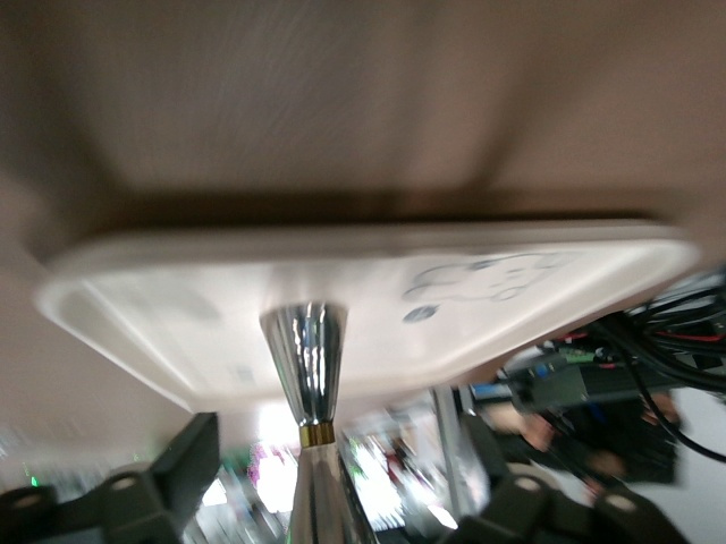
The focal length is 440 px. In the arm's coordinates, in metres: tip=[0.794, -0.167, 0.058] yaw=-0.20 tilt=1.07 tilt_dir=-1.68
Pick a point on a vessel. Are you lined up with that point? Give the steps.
Vessel: at (304, 363)
Where the gripper would land if it went straight down: (317, 296)
Gap right in the image ≈ -0.011 m
Gap up in the image ≈ -0.020 m
Image right, in the arm's axes = (cos(yaw), sin(yaw)) = (cos(-0.20), sin(-0.20)) = (0.980, -0.199)
Image up, in the arm's axes = (-sin(yaw), cos(yaw)) = (0.199, 0.980)
Move = gap right × image right + gap up × image up = -0.011 × (0.980, -0.199) + (-0.020) × (0.199, 0.980) = (-0.015, -0.017) m
Target = tip + move = (0.794, -0.167) + (-0.015, -0.017) = (0.779, -0.184) m
Length of the move = √((-0.015)² + (-0.017)²) = 0.023 m
Lined up (within 0.02 m)? 0.023 ≥ 0.02, so no
